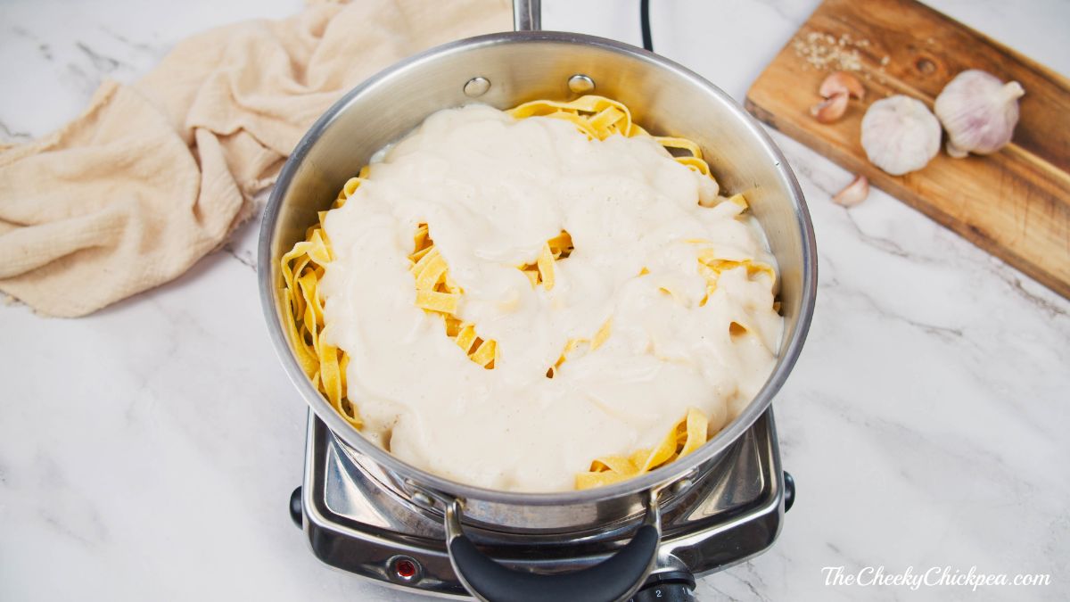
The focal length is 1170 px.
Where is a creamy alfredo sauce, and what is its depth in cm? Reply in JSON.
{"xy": [533, 326], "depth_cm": 61.3}
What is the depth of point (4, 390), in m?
0.72
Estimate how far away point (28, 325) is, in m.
0.74
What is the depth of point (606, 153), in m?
0.67
